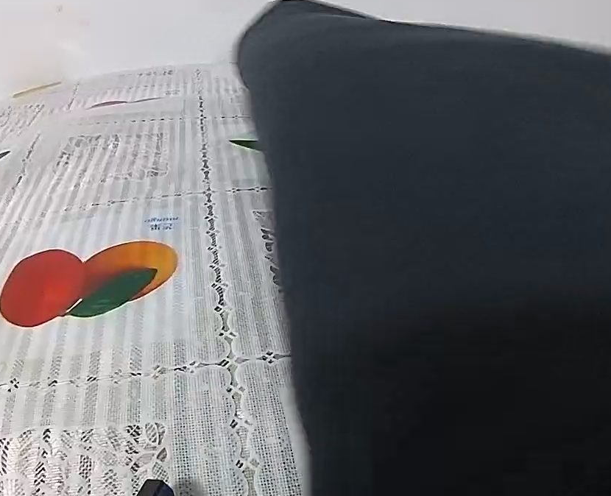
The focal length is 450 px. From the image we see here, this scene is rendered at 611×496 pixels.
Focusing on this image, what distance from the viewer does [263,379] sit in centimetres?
14.5

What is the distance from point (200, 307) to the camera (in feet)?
0.558

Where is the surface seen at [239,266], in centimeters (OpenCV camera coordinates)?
(-2.8, 0.7, 19.2)

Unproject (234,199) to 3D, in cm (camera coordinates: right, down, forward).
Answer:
(-3.7, -2.7, 23.9)

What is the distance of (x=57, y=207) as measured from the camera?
227 mm

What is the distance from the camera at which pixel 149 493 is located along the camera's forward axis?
0.303ft

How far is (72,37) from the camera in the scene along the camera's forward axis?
0.415 m

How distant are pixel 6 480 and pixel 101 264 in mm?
105

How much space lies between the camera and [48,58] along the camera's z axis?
42.0cm

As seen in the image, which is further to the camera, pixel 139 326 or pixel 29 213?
pixel 29 213

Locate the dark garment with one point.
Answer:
(524, 303)

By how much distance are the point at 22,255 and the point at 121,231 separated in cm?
5.2

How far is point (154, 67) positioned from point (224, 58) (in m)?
0.075

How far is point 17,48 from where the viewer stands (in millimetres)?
400

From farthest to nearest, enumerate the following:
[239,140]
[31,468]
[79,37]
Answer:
1. [79,37]
2. [239,140]
3. [31,468]

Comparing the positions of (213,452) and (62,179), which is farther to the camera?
(62,179)

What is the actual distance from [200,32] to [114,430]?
0.444m

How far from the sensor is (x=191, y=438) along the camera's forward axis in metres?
0.124
